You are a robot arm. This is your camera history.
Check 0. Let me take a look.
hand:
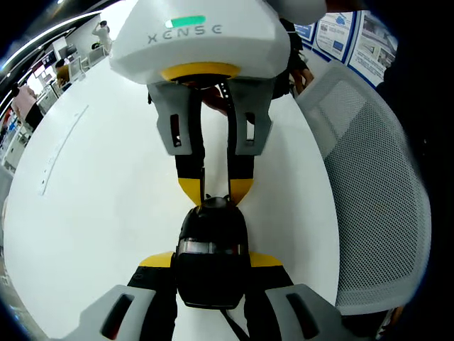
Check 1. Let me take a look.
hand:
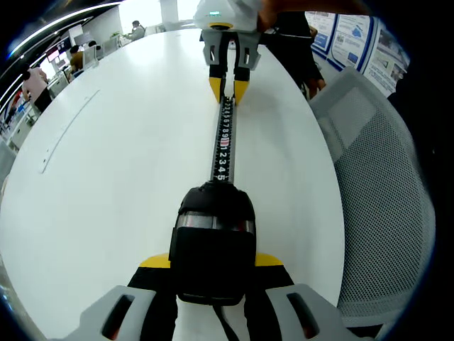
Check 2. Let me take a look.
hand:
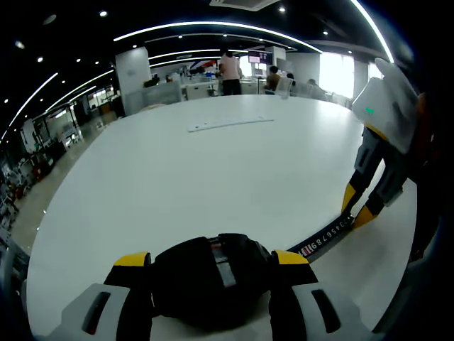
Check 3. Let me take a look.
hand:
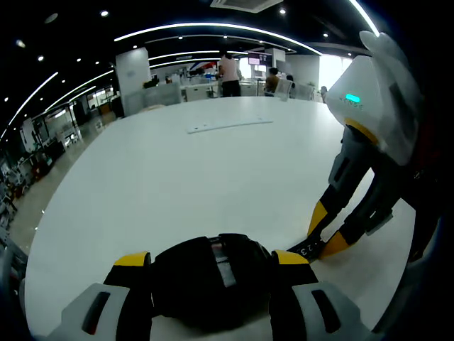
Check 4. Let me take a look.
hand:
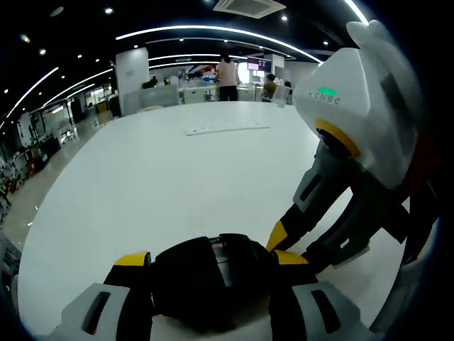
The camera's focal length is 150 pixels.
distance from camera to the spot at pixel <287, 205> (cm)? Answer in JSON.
{"value_cm": 20.7}

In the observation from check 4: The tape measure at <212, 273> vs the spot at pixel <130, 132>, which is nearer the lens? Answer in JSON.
{"value": "tape measure at <212, 273>"}

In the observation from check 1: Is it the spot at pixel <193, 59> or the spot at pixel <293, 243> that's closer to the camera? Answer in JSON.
{"value": "spot at pixel <293, 243>"}

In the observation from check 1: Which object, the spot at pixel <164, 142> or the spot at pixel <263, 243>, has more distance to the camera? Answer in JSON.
{"value": "spot at pixel <164, 142>"}

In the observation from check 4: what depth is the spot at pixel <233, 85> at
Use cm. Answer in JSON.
{"value_cm": 241.1}

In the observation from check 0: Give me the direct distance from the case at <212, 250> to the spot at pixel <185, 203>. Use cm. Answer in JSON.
{"value_cm": 10.4}

